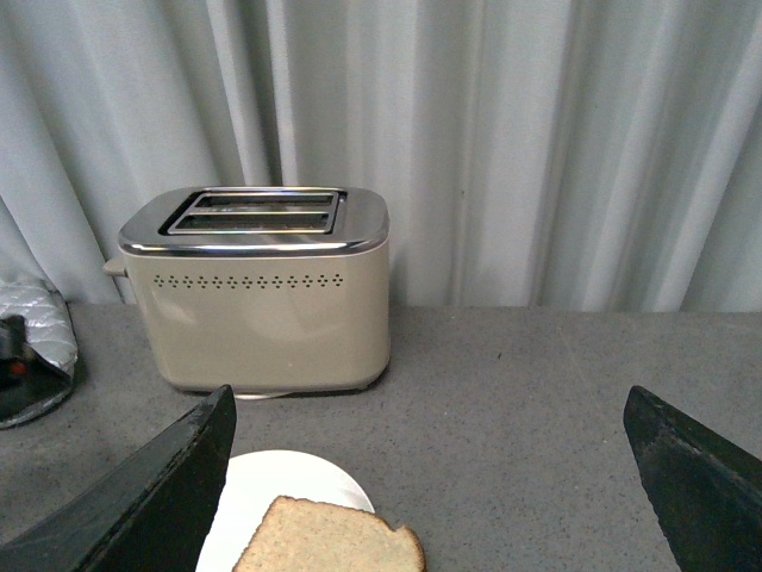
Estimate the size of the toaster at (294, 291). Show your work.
Physical size ≈ 23.5 cm
Edge pixels: (133, 291), (387, 291)
Apparent size = 387 - 133 = 254 px
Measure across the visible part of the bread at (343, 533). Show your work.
Physical size ≈ 12.3 cm
Edge pixels: (254, 533), (414, 533)
Apparent size = 414 - 254 = 160 px
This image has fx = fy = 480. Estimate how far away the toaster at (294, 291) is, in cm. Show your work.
Distance from the camera = focal length × physical size / apparent size = 480 × 23.5 / 254 = 44.4 cm
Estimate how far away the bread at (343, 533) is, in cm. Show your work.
Distance from the camera = focal length × physical size / apparent size = 480 × 12.3 / 160 = 36.9 cm
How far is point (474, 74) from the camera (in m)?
0.548
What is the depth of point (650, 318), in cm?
63.3
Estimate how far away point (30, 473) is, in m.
0.422
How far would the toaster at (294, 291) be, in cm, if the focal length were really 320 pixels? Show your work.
Distance from the camera = focal length × physical size / apparent size = 320 × 23.5 / 254 = 29.6 cm
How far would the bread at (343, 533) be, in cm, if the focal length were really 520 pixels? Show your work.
Distance from the camera = focal length × physical size / apparent size = 520 × 12.3 / 160 = 40.0 cm
